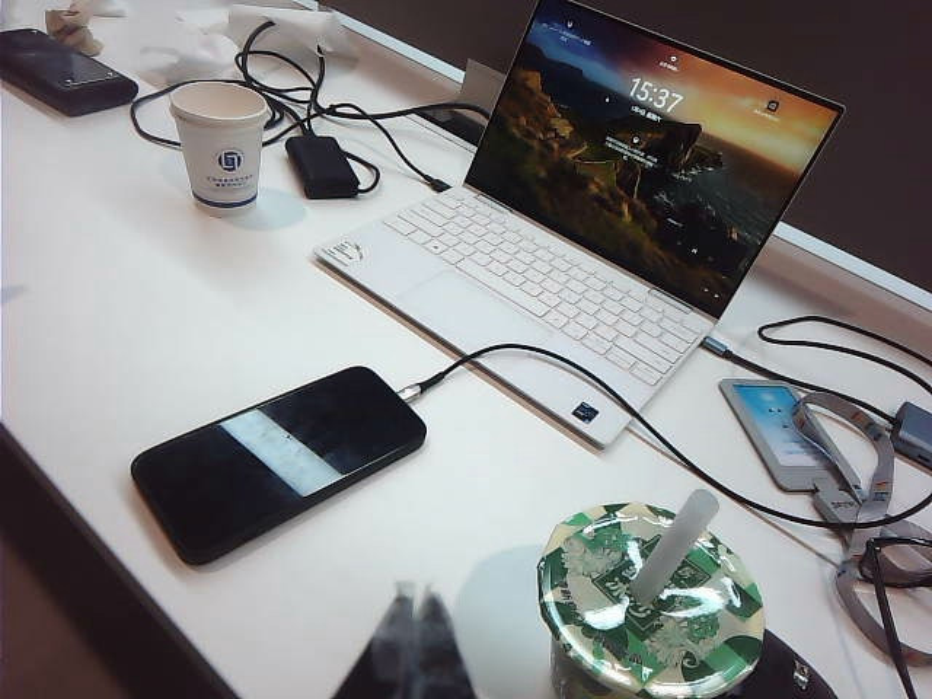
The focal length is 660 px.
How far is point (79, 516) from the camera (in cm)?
35.7
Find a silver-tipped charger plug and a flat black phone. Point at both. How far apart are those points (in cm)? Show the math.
Silver-tipped charger plug: at (411, 388), depth ≈ 46.5 cm
Flat black phone: at (280, 459), depth ≈ 39.5 cm
Difference across the image ≈ 8.1 cm
Depth difference = 46.5 - 39.5 = 7.0 cm
Distance = √(difference across the image² + depth difference²) = √(8.1² + 7.0²) = 10.7 cm
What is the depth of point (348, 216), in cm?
62.8
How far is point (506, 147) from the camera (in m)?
0.676
